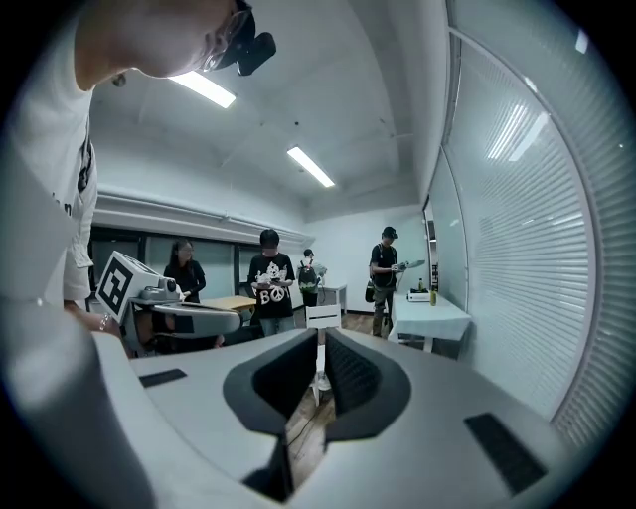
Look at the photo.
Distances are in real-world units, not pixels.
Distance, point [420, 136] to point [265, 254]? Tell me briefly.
That's roughly 8.5 feet.
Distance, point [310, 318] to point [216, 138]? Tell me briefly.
That's roughly 10.1 feet.
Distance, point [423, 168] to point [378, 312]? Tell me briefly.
That's roughly 7.7 feet.
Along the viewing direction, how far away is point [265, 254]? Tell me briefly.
It's 5.0 feet away.
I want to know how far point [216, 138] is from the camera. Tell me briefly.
Point [216, 138] sits about 5.9 feet away.
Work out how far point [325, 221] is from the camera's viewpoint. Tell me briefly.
Somewhere near 12.9 feet.
